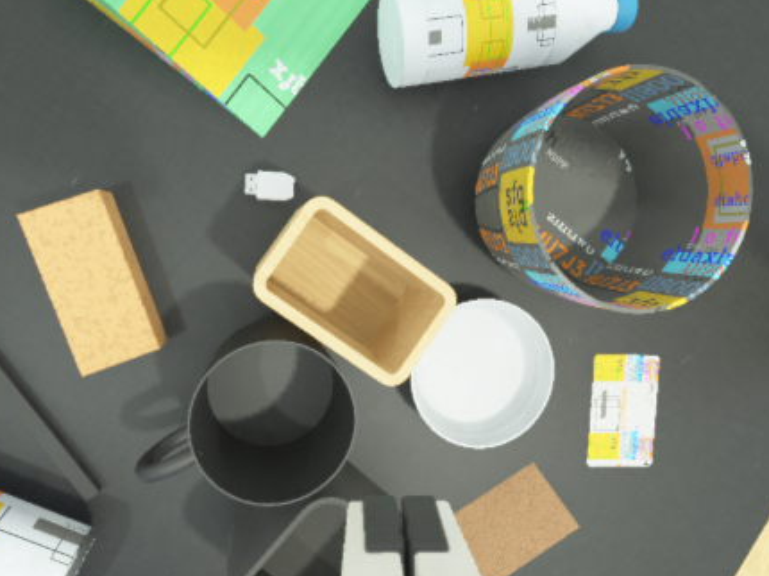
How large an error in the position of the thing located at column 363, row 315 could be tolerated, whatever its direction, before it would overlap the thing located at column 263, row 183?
0.9 centimeters.
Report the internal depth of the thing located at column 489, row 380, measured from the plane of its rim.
2.4 centimeters.
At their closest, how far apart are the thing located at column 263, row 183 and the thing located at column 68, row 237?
8.0 centimeters.
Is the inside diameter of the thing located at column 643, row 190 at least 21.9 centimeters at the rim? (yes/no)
No.
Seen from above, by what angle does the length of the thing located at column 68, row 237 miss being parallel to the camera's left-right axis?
71 deg.
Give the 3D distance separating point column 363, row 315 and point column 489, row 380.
10.4 centimeters.
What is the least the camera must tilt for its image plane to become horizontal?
14 deg.
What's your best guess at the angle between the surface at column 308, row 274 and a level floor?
0 deg.
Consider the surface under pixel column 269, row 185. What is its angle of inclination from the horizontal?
0 deg.
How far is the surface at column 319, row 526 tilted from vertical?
90 deg.
